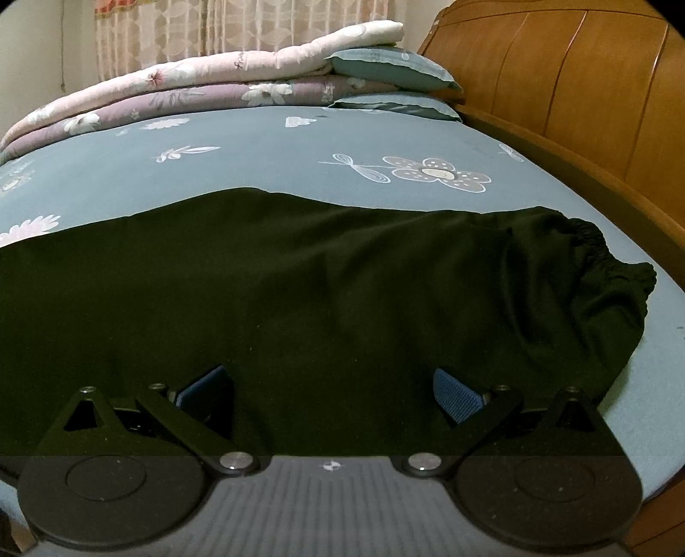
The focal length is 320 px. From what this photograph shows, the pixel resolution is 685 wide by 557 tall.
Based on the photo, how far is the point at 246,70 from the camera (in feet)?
2.744

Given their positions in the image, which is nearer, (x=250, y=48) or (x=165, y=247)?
(x=165, y=247)

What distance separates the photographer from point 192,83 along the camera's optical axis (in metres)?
0.846

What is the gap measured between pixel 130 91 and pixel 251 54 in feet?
1.550

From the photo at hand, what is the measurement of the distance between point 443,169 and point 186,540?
500 mm

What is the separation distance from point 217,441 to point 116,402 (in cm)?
4.4

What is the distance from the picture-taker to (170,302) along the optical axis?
17.6 centimetres

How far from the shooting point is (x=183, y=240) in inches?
8.79

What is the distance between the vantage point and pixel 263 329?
0.167 meters

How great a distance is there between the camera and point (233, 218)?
0.800ft

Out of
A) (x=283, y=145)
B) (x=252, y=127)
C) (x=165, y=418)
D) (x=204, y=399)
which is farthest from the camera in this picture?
(x=252, y=127)

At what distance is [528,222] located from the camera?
203 millimetres

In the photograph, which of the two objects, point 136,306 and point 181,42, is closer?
point 136,306

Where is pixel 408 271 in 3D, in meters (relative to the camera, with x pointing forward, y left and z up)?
(0.196, -0.048, 0.013)

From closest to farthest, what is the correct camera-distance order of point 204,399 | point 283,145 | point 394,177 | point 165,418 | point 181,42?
point 165,418 → point 204,399 → point 394,177 → point 283,145 → point 181,42

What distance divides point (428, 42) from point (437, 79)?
673mm

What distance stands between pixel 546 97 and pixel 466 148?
269 mm

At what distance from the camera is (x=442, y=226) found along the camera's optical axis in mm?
222

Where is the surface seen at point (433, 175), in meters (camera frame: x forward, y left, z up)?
(0.407, -0.140, 0.164)

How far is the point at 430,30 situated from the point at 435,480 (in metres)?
1.866

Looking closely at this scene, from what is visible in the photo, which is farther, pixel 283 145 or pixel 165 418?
pixel 283 145

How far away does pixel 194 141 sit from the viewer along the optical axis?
510 millimetres

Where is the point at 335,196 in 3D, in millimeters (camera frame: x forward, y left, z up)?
(321, -4, 100)
